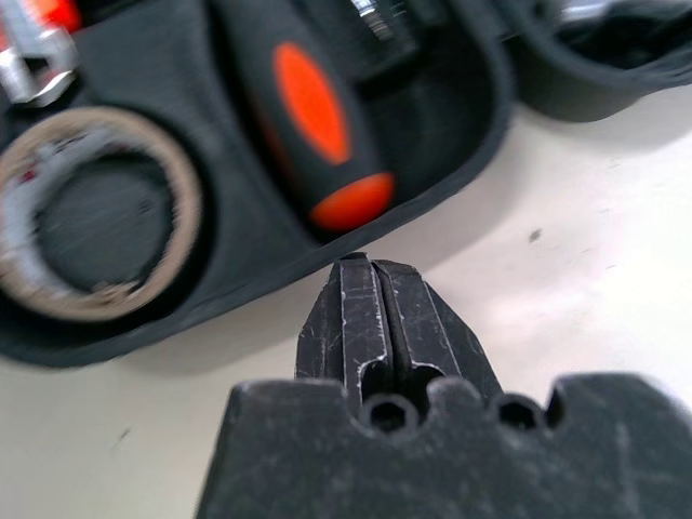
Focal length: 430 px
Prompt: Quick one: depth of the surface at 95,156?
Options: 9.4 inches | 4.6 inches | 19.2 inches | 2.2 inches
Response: 4.6 inches

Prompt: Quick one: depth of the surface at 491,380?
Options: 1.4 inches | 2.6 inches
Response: 2.6 inches

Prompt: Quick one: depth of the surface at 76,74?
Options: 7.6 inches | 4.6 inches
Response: 4.6 inches

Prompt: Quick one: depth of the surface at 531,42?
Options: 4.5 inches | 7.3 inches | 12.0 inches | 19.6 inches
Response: 4.5 inches

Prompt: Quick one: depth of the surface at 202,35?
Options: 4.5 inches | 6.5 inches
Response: 4.5 inches

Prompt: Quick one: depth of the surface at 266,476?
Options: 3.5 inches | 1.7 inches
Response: 1.7 inches

